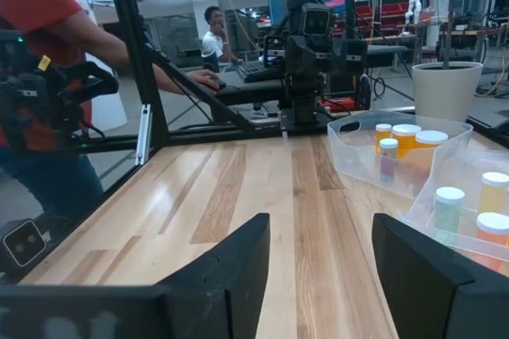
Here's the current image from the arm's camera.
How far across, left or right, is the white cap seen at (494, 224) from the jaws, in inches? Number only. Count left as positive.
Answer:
-6.8
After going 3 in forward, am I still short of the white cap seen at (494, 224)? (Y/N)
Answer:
Y.
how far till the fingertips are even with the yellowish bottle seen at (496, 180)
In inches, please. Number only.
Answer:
8.3
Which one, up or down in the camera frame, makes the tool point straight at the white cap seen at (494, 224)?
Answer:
down
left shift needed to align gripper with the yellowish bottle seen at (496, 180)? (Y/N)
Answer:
N.
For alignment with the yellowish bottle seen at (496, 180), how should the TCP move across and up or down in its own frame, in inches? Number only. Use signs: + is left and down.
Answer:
(-8.7, 2.7)
